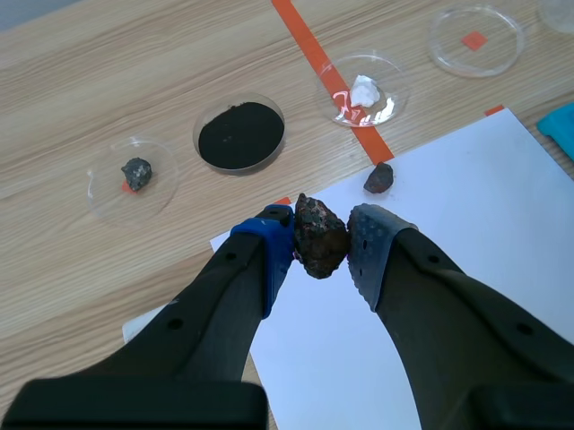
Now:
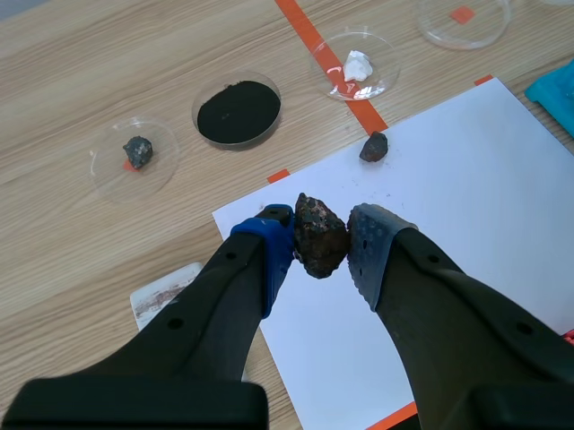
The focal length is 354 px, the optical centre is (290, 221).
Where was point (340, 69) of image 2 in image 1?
[346, 94]
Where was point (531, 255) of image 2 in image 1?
[539, 300]
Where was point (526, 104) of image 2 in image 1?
[537, 138]
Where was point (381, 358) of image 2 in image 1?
[379, 404]
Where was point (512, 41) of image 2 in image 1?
[525, 70]
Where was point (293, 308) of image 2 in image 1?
[290, 346]
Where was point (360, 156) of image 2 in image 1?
[365, 187]
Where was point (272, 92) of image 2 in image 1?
[276, 115]
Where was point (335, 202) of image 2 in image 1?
hidden
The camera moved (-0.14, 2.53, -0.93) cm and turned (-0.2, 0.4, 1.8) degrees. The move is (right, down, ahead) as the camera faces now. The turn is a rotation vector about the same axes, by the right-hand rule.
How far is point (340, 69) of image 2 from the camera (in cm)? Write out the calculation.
In image 1: (346, 94)
Lens distortion: small
Corrected for the turn = (346, 94) rotated by (0.2, -0.4, -1.8) degrees = (340, 91)
Shift in y = 91 − 69 = 22 px
Pixels from centre = 91 − 221 = -130 px
Depth = (focal length × move down − pixels from centre × move ahead) / shift = (354 × 2.53 − (-130) × (-0.93)) / 22 = (895.62 − 120.9) / 22 = 774.72 / 22 = 35.2 cm
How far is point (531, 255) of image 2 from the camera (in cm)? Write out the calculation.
In image 1: (539, 300)
Lens distortion: small
Corrected for the turn = (539, 300) rotated by (0.2, -0.4, -1.8) degrees = (537, 291)
Shift in y = 291 − 255 = 36 px
Pixels from centre = 291 − 221 = 70 px
Depth = (focal length × move down − pixels from centre × move ahead) / shift = (354 × 2.53 − 70 × (-0.93)) / 36 = (895.62 − (-65.1)) / 36 = 960.72 / 36 = 26.7 cm
